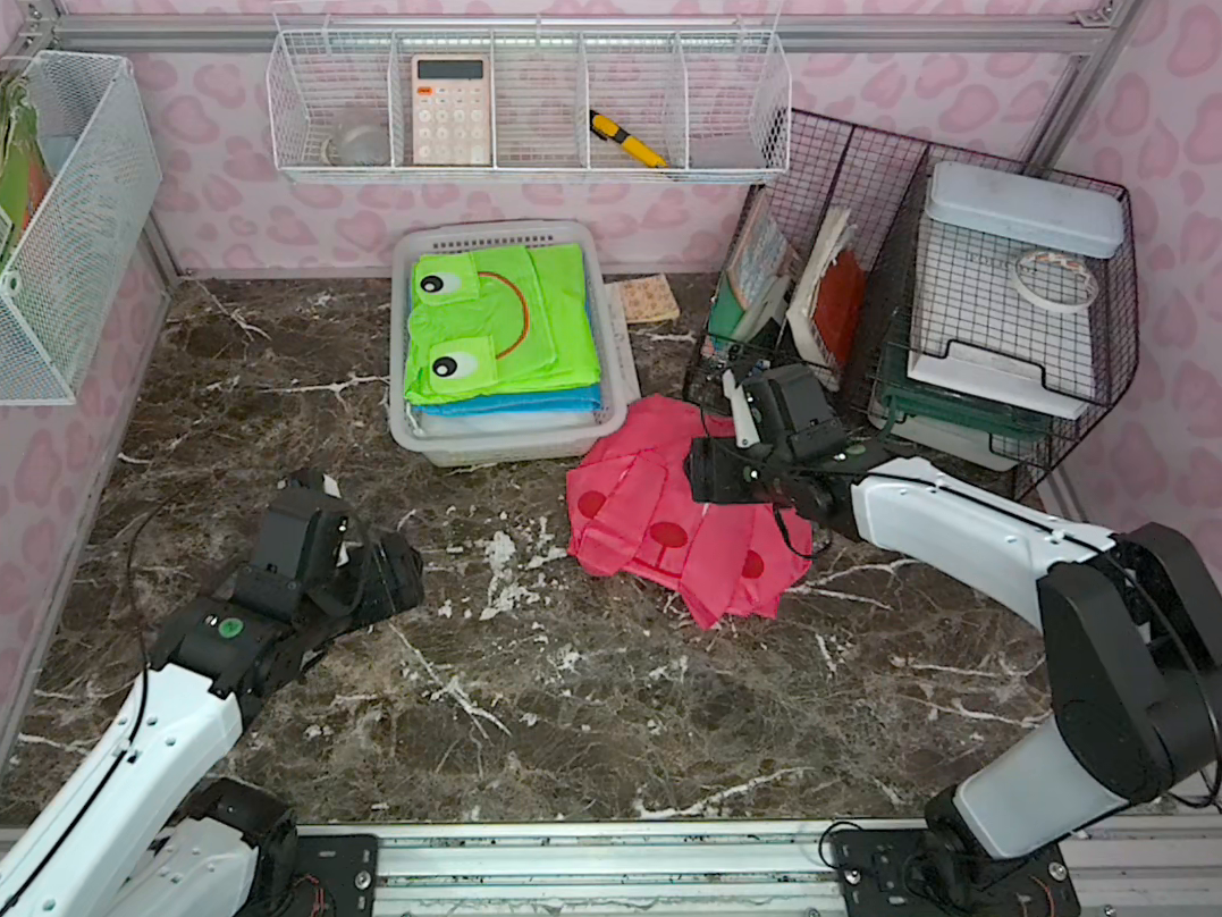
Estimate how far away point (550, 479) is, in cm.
101.7
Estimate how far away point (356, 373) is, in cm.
112.3
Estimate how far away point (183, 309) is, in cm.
120.1
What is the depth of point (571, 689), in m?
0.859
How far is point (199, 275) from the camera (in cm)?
126.9
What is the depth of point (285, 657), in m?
0.580
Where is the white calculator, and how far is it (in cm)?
(451, 118), 95.9 cm
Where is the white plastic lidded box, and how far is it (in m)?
(993, 305), 0.907 m
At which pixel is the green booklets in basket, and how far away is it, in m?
(17, 167), 0.743 m
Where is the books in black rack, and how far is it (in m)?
(826, 314), 1.076 m
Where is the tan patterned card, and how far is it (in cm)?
(645, 300), 119.1 cm
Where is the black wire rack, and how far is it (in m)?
(992, 301), 0.914 m
